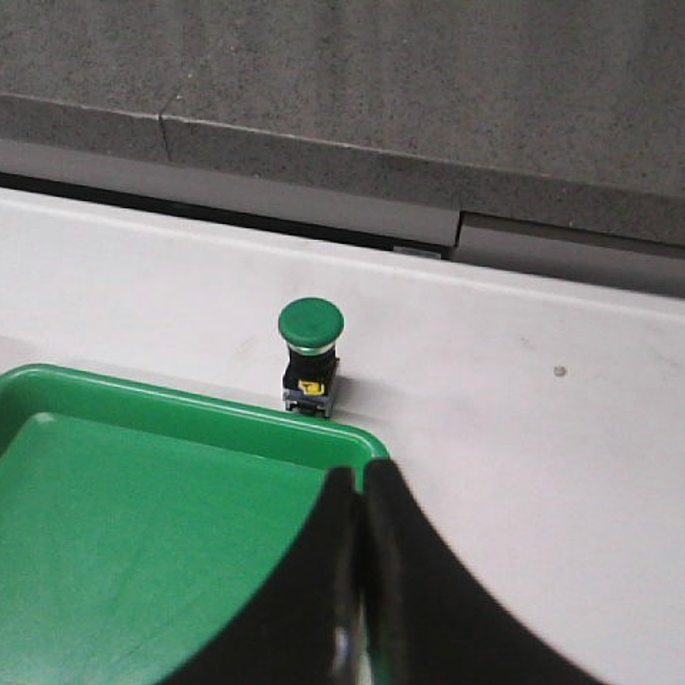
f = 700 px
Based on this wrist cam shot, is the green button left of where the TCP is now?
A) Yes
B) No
A)
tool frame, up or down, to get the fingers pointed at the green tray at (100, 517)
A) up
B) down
B)
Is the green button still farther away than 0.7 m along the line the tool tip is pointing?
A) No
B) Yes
A)
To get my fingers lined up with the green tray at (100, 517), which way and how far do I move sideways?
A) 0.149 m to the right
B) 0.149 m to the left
B)
